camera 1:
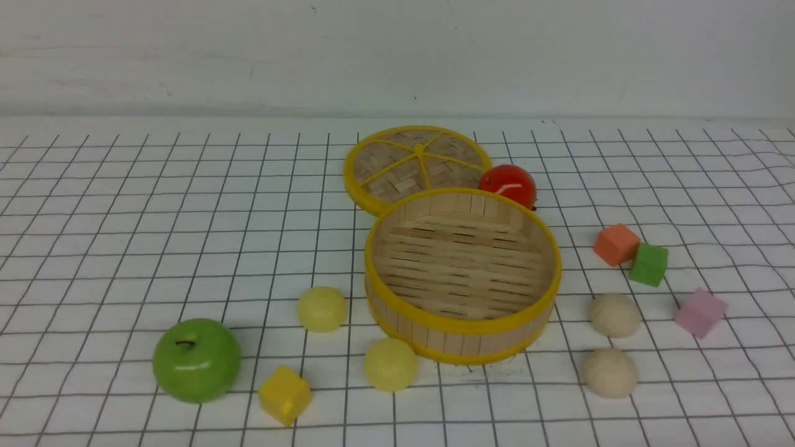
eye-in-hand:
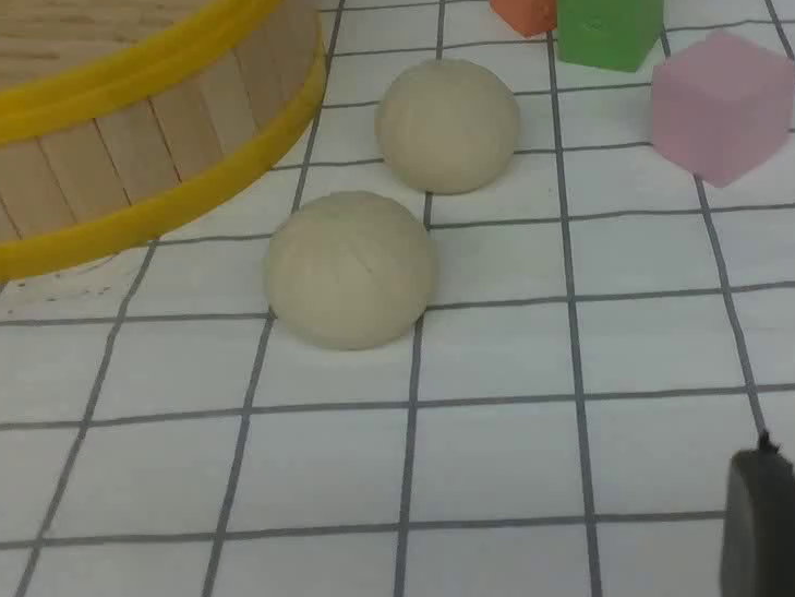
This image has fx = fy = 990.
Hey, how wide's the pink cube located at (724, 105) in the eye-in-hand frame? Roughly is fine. Looks like 5 cm.
